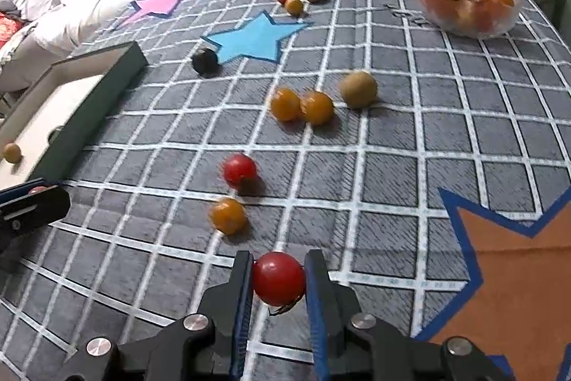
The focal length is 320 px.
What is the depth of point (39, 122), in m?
0.35
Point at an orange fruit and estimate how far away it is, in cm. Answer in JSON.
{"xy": [228, 215], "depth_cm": 17.9}
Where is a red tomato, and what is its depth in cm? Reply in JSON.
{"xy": [240, 170], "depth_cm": 19.3}
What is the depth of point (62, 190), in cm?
15.0
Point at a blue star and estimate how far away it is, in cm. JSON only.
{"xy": [253, 37], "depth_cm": 32.5}
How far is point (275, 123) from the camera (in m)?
0.23
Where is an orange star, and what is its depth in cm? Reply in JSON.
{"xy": [529, 283], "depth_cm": 12.5}
